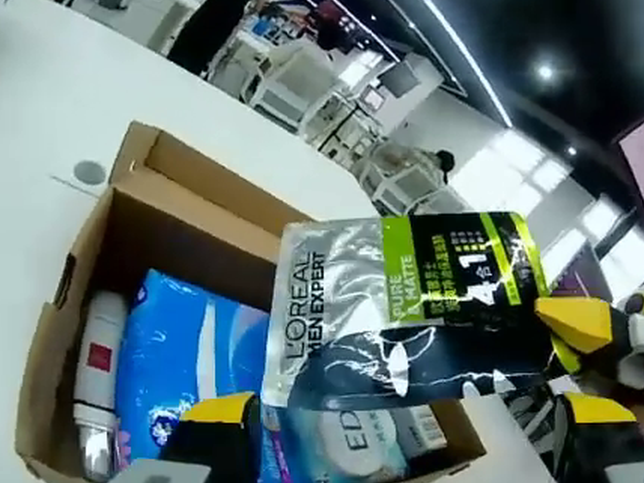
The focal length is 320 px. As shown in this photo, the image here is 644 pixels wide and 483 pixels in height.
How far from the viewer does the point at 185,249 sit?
7.74 inches

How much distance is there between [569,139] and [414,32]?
3.189 meters

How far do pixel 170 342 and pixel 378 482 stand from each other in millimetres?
156

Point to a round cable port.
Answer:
(91, 172)

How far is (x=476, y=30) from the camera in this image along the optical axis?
3214 mm

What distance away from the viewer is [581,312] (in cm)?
12.1

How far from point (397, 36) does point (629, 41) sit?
4929 millimetres

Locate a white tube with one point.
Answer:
[94, 382]

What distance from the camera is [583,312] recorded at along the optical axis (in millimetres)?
121

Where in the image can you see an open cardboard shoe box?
[68, 288]

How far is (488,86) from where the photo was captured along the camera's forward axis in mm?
4032

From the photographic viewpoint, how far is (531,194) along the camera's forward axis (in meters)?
4.165

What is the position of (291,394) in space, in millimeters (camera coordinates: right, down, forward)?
(-18, 71, 138)

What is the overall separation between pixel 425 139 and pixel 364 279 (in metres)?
6.163

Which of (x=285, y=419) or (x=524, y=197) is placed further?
(x=524, y=197)

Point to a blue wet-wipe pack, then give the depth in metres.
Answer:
(188, 352), 0.163 metres

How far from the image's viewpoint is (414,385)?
130 mm

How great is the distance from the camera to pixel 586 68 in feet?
6.678

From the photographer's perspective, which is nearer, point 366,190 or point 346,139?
point 366,190

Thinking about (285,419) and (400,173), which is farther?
(400,173)

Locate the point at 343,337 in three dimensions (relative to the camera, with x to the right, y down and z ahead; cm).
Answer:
(1.0, 4.7, 15.1)
